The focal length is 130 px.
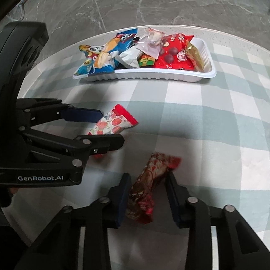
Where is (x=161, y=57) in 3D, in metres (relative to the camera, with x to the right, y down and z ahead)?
(0.042, -0.137, 0.189)

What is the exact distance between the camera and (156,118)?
0.517 ft

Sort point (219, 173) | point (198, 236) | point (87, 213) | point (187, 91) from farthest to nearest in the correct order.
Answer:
point (187, 91) → point (219, 173) → point (87, 213) → point (198, 236)

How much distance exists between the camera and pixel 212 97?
0.154m

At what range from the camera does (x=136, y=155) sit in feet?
0.454

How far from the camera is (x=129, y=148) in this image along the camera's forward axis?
5.71 inches

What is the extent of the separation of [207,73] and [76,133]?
0.208 metres

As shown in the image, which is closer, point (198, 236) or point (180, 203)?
point (198, 236)

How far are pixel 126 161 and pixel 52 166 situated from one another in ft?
0.275

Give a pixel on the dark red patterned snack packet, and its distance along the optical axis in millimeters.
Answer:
(147, 187), 105 millimeters

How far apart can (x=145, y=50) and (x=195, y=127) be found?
0.154 meters

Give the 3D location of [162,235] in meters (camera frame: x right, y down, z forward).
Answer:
(0.023, 0.095, 0.091)

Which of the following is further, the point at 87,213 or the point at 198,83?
the point at 198,83

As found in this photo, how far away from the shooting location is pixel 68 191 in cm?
13.5

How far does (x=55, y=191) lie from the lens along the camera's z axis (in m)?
0.139

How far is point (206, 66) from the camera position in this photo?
165mm

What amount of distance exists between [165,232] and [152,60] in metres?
0.239

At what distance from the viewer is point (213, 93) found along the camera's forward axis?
157 mm
